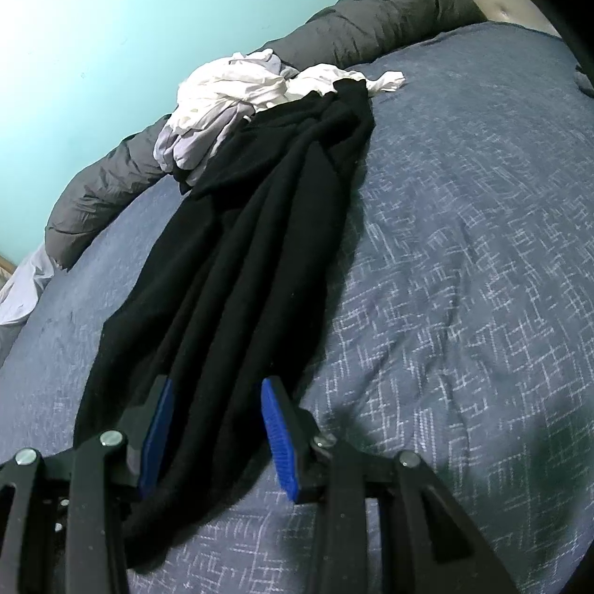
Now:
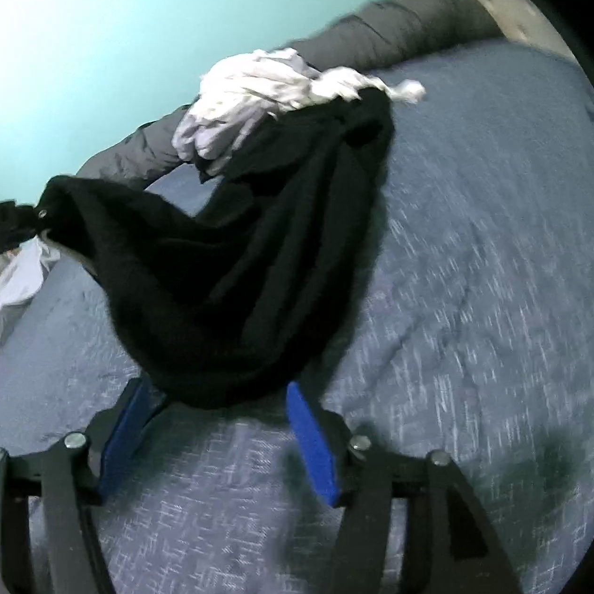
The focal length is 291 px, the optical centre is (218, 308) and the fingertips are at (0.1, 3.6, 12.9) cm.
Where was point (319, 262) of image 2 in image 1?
[281, 279]
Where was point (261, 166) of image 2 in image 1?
[228, 176]
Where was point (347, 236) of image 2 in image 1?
[316, 246]
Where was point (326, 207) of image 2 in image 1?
[291, 215]
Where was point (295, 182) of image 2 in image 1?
[262, 189]
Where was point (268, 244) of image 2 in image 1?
[232, 263]
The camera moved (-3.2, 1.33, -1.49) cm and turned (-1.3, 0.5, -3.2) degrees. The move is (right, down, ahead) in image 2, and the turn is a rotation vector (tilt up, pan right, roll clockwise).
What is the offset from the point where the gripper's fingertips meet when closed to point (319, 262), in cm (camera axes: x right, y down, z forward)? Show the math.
Match in image 1: (281, 279)
Lens distortion: too large to triangulate
Depth ≈ 19.4 cm
Right of the camera ≈ 7.1 cm
Down from the camera ≈ -3.2 cm
From the fingertips = (right, down, depth) - fingertips = (7.1, -3.2, 19.4) - (0.1, 3.6, 12.9) = (7.0, -6.8, 6.5) cm
Would the fingertips close on that exact spot? no
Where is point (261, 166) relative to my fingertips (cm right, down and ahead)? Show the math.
Match in image 1: (228, 176)
Lens distortion: too large to triangulate
Depth ≈ 30.3 cm
Right of the camera ≈ 4.9 cm
Down from the camera ≈ -16.2 cm
From the fingertips = (right, down, depth) - fingertips = (4.9, -16.2, 30.3) - (0.1, 3.6, 12.9) = (4.8, -19.8, 17.4) cm
Would the fingertips close on that exact spot? no
